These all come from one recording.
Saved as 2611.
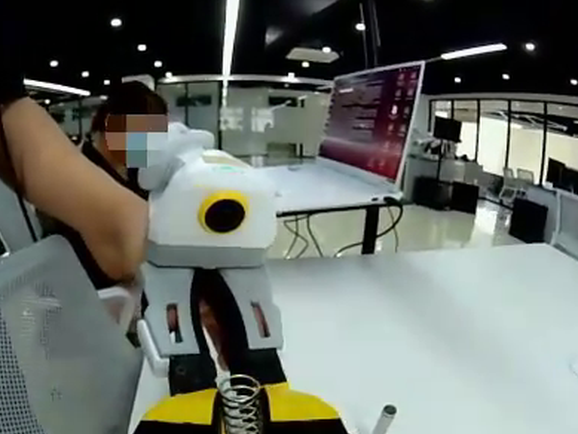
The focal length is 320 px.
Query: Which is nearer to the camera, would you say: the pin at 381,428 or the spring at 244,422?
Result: The spring
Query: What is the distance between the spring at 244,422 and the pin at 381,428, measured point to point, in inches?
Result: 6.0 in
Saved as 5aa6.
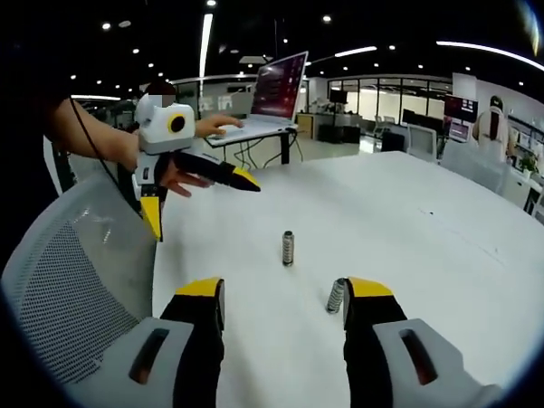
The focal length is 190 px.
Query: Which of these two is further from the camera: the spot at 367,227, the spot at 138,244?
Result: The spot at 367,227
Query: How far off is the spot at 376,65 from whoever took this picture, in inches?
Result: 155.0 in
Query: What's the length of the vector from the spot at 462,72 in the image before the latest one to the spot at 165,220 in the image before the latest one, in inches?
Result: 259.6 in
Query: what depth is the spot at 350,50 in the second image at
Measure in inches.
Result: 122.3 in
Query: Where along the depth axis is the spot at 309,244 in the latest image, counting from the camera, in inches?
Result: 12.2 in
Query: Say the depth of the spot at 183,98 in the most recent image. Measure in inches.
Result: 180.8 in
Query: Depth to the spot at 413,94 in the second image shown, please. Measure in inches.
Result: 149.8 in
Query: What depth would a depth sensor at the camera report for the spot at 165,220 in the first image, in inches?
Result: 6.3 in
